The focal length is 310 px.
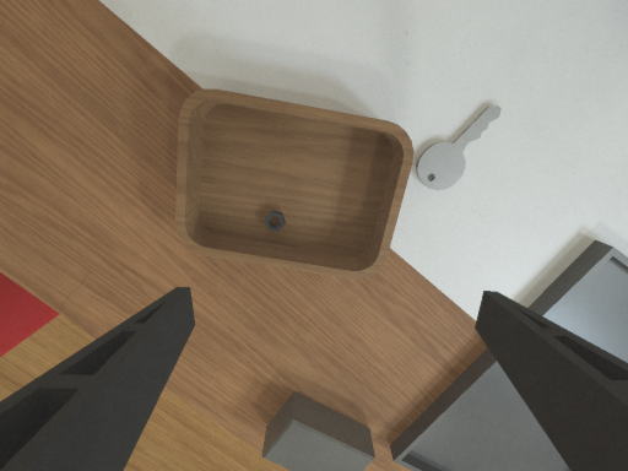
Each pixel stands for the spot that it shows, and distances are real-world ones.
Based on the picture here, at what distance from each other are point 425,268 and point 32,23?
232 millimetres

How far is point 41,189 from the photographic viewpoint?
0.552 feet

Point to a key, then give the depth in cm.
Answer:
[451, 155], 15.7 cm

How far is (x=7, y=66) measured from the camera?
0.149 metres

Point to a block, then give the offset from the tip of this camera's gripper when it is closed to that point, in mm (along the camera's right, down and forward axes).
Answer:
[317, 438], offset (-6, 101, 82)

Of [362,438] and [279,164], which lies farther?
[362,438]

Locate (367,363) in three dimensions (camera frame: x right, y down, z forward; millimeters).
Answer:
(36, 85, 205)

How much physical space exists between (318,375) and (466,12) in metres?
0.218

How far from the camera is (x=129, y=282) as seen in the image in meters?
0.186

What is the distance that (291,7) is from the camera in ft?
0.459

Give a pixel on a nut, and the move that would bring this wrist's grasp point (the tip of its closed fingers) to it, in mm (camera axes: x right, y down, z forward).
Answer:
(274, 226), offset (-30, -31, 56)

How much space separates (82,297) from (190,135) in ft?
0.428

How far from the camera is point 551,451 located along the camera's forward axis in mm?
226

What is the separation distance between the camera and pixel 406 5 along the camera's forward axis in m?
0.139

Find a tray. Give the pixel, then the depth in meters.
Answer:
(290, 177), 0.162 meters

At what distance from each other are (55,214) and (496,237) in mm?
248

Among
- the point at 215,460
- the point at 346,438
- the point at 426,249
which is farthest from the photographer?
the point at 215,460

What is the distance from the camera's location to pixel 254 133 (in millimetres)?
155

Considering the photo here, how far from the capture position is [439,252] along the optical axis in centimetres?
17.8

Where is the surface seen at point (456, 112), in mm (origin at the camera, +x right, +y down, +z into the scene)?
(71, -61, 154)
